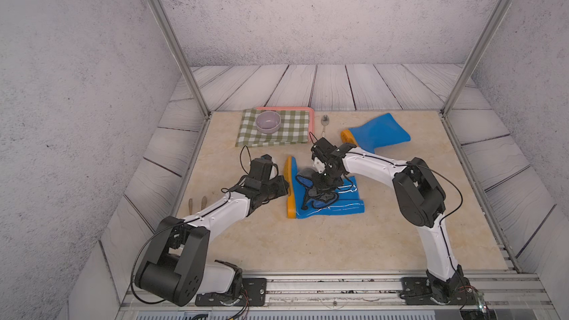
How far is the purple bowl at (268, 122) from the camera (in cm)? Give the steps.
Endpoints: (255, 120), (281, 124)
True size ≈ 11.8 cm
Apparent size = sqrt((281 - 255)^2 + (124 - 120)^2) = 26 px
Focal length ≈ 250 px
Depth = focal length * true size / apparent size = 250 * 11.8 / 26 = 113.5 cm
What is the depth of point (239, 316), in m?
0.703
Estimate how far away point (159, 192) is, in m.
0.898
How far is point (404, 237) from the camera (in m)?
0.850
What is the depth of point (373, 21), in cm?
94.2
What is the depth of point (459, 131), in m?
1.185
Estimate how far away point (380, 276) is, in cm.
78.1
